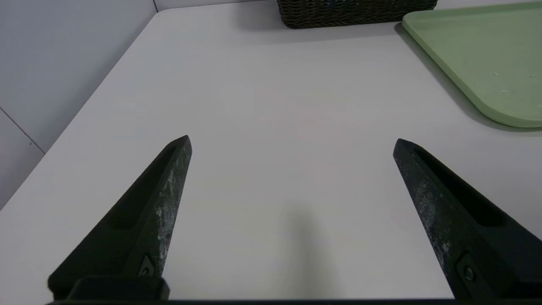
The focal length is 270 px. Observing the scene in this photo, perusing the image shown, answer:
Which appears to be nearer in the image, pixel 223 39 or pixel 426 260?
pixel 426 260

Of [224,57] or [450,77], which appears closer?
[450,77]

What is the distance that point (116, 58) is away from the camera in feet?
1.394

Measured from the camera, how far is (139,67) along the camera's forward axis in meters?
0.386

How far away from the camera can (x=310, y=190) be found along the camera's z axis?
0.213 meters

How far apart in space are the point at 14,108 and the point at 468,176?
1.319 feet

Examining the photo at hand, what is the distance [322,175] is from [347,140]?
0.048 meters

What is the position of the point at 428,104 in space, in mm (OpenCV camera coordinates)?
(160, -50, 275)

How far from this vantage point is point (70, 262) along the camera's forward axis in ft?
0.207

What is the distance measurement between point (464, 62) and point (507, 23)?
146 millimetres

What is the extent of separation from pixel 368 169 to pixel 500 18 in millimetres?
376

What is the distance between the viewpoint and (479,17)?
0.405 meters

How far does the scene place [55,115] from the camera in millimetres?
302

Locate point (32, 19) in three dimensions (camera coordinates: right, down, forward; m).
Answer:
(-0.246, -0.139, 0.280)

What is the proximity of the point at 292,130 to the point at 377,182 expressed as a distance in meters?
0.092

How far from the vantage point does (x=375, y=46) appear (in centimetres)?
37.2

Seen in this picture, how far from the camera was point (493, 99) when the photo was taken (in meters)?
0.269

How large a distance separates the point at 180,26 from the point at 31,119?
298mm

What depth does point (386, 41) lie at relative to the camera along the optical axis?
38.1cm

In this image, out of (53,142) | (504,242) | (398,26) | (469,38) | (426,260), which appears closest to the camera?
(504,242)

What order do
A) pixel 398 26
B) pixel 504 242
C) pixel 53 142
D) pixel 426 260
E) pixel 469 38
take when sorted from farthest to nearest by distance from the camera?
1. pixel 398 26
2. pixel 469 38
3. pixel 53 142
4. pixel 426 260
5. pixel 504 242

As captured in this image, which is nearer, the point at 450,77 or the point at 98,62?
the point at 450,77

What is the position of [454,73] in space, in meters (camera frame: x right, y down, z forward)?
(0.198, -0.087, 0.291)
